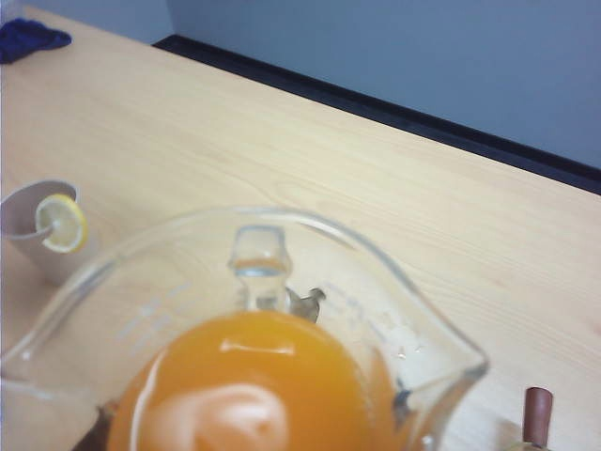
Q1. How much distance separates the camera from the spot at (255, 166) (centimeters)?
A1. Estimated at 57.0 centimeters.

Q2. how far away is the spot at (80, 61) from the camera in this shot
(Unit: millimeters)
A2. Roughly 786 millimeters from the viewpoint.

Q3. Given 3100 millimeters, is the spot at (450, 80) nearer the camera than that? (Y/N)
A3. Y

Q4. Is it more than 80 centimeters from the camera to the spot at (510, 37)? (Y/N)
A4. Y

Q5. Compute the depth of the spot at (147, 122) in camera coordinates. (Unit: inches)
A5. Somewhere near 25.4 inches.

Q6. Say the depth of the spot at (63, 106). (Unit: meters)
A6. Depth: 0.683 meters.

